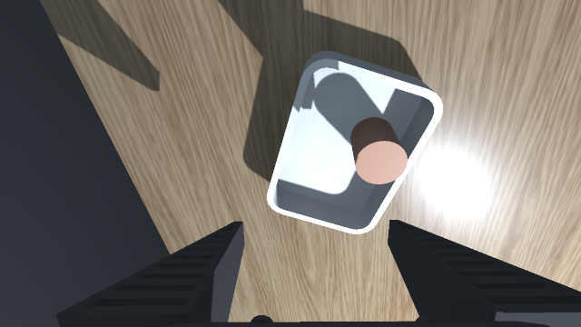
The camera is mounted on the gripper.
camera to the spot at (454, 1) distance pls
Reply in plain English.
The camera sees the spot at (454, 1) at a depth of 0.131 metres.

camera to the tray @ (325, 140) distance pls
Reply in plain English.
The camera sees the tray @ (325, 140) at a depth of 0.172 metres.

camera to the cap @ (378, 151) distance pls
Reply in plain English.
The camera sees the cap @ (378, 151) at a depth of 0.137 metres.

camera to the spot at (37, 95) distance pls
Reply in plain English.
The camera sees the spot at (37, 95) at a depth of 0.483 metres.

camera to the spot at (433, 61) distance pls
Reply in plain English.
The camera sees the spot at (433, 61) at a depth of 0.146 metres.

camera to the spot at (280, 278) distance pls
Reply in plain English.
The camera sees the spot at (280, 278) at a depth of 0.251 metres.

